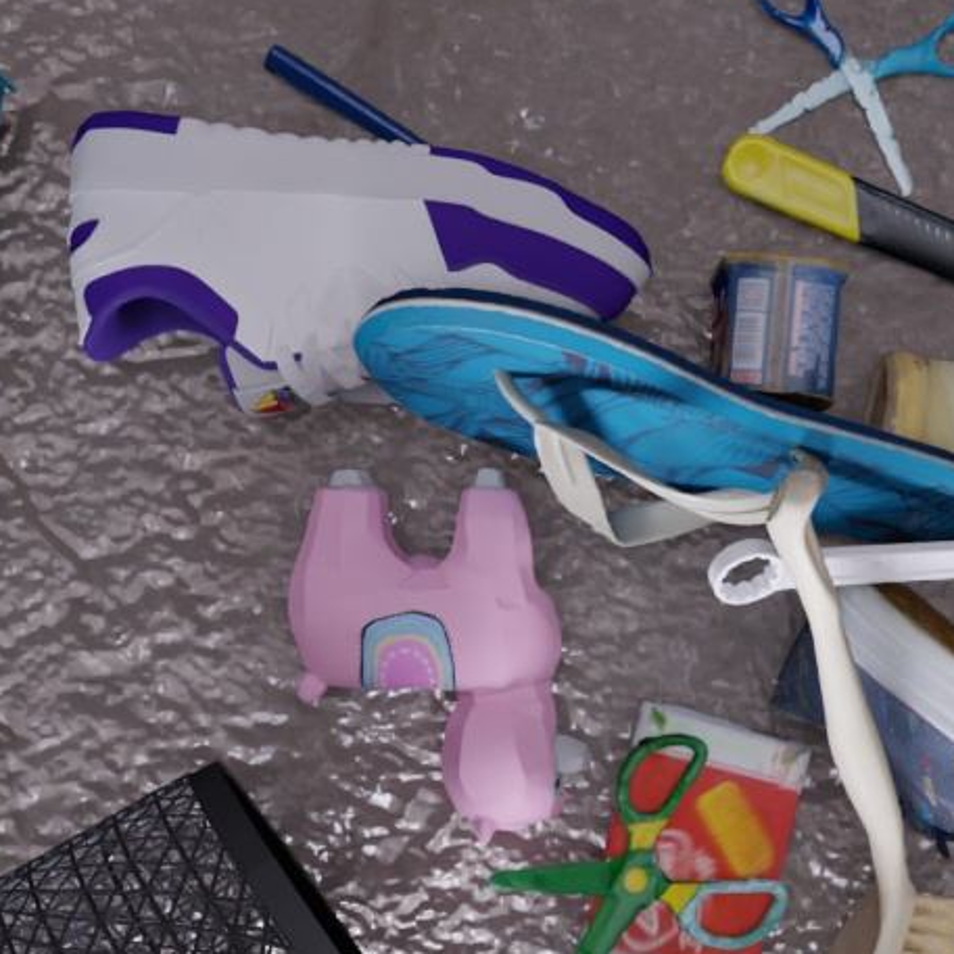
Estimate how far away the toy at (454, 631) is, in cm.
81.2
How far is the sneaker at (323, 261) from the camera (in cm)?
78.9
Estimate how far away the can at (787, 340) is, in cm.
81.7
